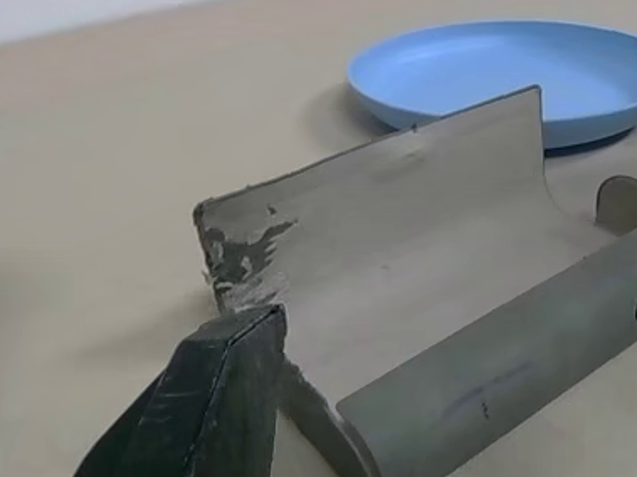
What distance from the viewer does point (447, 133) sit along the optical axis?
252mm

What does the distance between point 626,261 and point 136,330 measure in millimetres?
168

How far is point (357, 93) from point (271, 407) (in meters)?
0.315

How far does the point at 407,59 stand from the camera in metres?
0.468

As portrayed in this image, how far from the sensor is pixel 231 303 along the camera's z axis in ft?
0.764

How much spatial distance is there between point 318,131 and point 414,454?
0.803ft

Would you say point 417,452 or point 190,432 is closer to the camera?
point 190,432

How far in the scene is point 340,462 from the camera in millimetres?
173

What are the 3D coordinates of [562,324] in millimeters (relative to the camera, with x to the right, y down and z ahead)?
(73, 26, 193)

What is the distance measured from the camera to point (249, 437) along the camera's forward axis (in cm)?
8.2

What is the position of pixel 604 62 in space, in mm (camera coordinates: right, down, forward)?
(188, -117, 421)

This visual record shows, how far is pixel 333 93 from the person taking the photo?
16.96 inches

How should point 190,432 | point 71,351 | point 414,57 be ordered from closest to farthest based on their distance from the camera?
point 190,432, point 71,351, point 414,57

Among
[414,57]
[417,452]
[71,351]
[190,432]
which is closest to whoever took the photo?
[190,432]

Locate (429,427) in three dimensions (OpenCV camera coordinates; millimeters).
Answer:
(29, 49, 171)

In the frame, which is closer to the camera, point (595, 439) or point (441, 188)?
point (595, 439)

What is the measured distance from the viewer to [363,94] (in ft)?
1.254

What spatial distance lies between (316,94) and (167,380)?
0.373 m

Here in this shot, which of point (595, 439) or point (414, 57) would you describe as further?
point (414, 57)

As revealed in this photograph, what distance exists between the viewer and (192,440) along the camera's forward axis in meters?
0.066

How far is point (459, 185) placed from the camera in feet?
0.863

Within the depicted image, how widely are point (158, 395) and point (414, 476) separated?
0.366 ft

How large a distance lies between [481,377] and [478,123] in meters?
0.113
